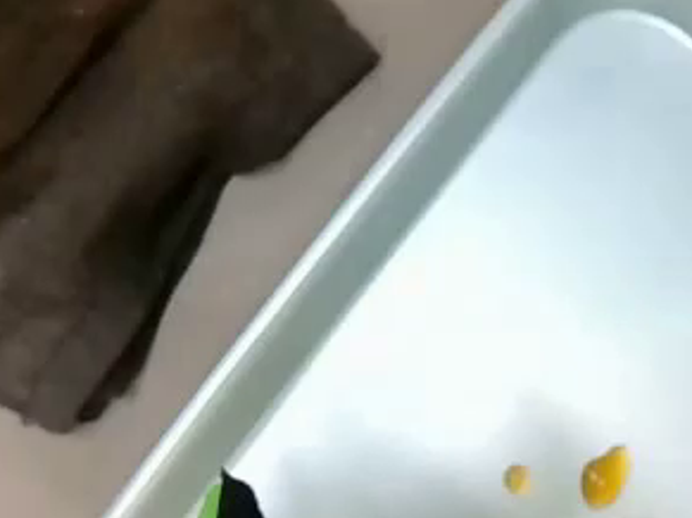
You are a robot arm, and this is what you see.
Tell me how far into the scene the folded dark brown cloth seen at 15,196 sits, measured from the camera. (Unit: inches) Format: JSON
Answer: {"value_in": 9}
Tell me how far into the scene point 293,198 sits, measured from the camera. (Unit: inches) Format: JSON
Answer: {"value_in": 10}
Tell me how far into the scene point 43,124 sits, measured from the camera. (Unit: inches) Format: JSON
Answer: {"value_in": 9}
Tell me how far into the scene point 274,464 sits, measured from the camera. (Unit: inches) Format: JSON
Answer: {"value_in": 10}
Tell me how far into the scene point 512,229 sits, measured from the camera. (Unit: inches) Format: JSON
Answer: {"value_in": 10}
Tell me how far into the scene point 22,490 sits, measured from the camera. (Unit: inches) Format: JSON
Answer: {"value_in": 10}
